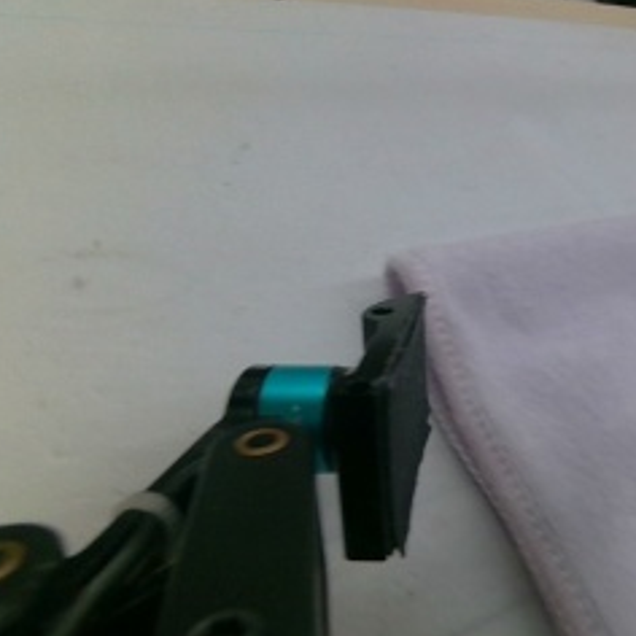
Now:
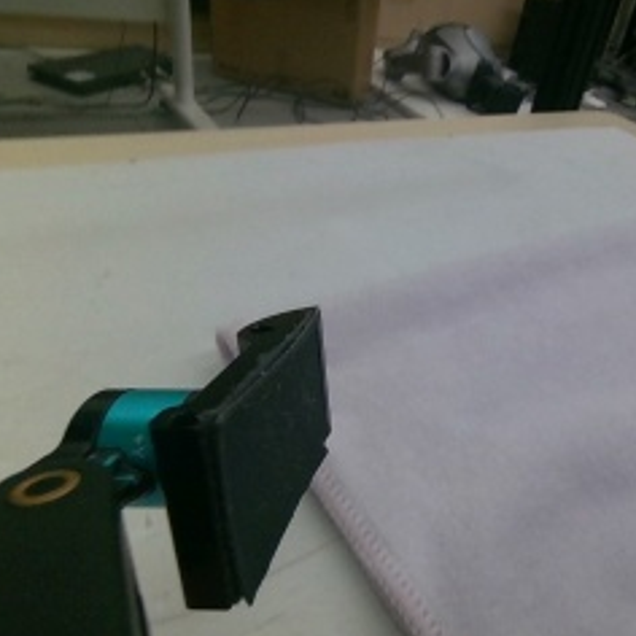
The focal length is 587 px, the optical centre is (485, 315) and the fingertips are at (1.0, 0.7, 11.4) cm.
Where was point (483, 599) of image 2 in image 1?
out of view
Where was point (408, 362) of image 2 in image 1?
[616, 342]
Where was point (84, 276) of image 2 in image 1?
[218, 146]
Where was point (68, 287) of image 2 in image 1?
[199, 158]
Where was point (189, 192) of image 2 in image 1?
[346, 53]
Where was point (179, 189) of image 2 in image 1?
[333, 47]
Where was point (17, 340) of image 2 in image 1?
[135, 224]
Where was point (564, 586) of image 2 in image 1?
out of view
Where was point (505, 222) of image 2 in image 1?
out of view
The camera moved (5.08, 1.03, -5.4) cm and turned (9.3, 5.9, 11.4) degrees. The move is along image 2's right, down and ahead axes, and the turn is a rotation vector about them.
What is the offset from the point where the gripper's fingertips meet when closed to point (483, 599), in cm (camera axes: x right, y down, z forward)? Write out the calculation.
Same point in image 1: out of view, so can't triangulate
Depth by eye ≈ 15.4 cm
Right of the camera = (x - centre x) · depth / focal length = (483 - 485) · 15.4 / 587 = -0.1 cm
Down from the camera = (y - centre y) · depth / focal length = (599 - 315) · 15.4 / 587 = 7.5 cm
From the fingertips = (right, down, depth) - fingertips = (-0.1, 7.5, 15.4) - (1.0, 0.7, 11.4) = (-1.1, 6.8, 4.0) cm
Between the fingers? no
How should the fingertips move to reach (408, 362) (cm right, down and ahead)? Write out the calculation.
Same point in image 1: (616, 342)
Lens distortion: small
Corrected for the turn = (616, 342) rotated by (-9.3, -5.9, -11.4) degrees = (568, 416)
Disparity in x = 568 - 408 = 160 px
Pixels from centre = 568 - 485 = 83 px
Depth = (focal length · move right - pixels from centre · move ahead) / disparity = (587 · 5.08 - 83 · (-5.4)) / 160 = (2981.96 - (-448.2)) / 160 = 3430.16 / 160 = 21.4 cm
Right of the camera = (x - centre x) · depth / focal length = (408 - 485) · 21.4 / 587 = -2.8 cm
Down from the camera = (y - centre y) · depth / focal length = (362 - 315) · 21.4 / 587 = 1.7 cm
From the fingertips = (right, down, depth) - fingertips = (-2.8, 1.7, 21.4) - (1.0, 0.7, 11.4) = (-3.8, 1.0, 10.0) cm
Between the fingers? no
